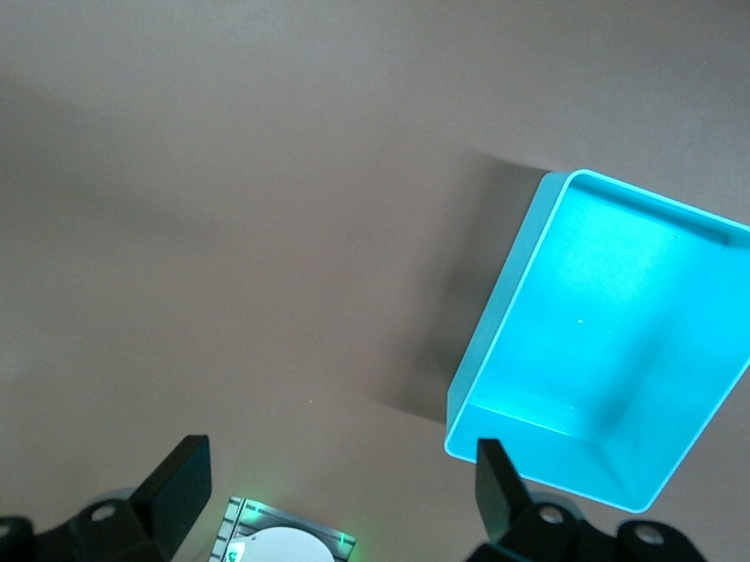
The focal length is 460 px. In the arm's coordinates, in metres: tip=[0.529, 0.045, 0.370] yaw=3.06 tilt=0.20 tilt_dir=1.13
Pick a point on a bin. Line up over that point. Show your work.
Bin: pixel (516, 281)
Going straight down, the gripper lands at: (388, 236)
Offset right in the image ~ 0.128 m
Offset up in the image ~ -0.026 m
Image right, in the arm's axes = (cos(yaw), sin(yaw)) = (cos(3.06), sin(3.06)) = (-0.997, 0.082)
Image up, in the arm's axes = (-sin(yaw), cos(yaw)) = (-0.082, -0.997)
Move = offset right * image right + offset up * image up = 0.128 * (-0.997, 0.082) + (-0.026) * (-0.082, -0.997) = (-0.125, 0.036) m
New position = tip + move = (0.529, 0.045) + (-0.125, 0.036) = (0.404, 0.081) m
Length of the move = sqrt((-0.125)**2 + 0.036**2) = 0.130 m
Already lined up (within 0.02 m)? 0.130 >= 0.02, so no
